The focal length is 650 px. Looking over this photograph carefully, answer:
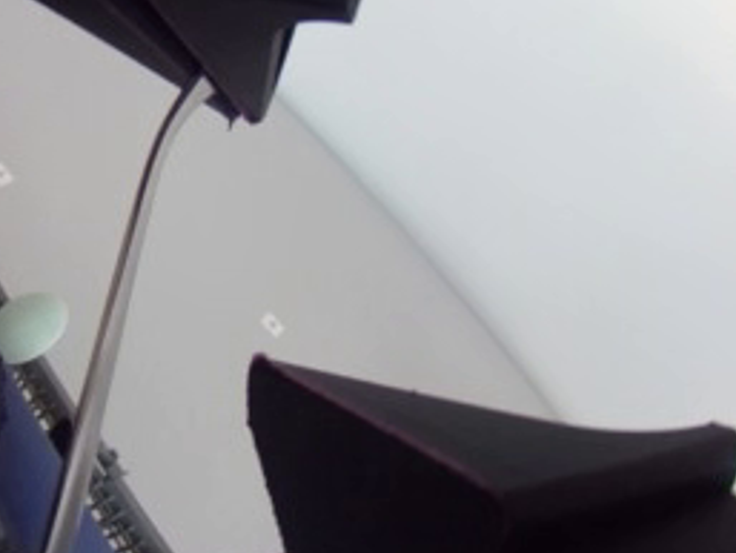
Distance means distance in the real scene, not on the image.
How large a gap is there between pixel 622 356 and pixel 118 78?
24.57 inches

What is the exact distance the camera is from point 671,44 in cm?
56.9

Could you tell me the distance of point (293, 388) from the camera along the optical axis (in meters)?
0.102

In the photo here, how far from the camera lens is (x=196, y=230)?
1.650ft

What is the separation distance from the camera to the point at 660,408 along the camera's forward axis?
2.415 ft

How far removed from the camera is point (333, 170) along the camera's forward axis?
70.6 cm

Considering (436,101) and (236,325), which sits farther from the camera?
(436,101)

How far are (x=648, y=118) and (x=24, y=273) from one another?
0.583 m

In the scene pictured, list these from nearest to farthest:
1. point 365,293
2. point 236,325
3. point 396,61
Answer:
point 236,325, point 365,293, point 396,61

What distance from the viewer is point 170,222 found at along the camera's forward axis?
0.486 meters

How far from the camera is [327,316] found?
56.1 cm

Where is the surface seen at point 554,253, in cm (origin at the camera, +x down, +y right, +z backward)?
(-2.0, 20.9, -70.4)

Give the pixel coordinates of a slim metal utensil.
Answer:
[118,308]

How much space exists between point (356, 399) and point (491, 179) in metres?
0.627

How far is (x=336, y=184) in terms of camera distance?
0.693 meters

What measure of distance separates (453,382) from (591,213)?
0.741 feet

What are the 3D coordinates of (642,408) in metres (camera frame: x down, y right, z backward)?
(0.162, 0.348, -0.742)
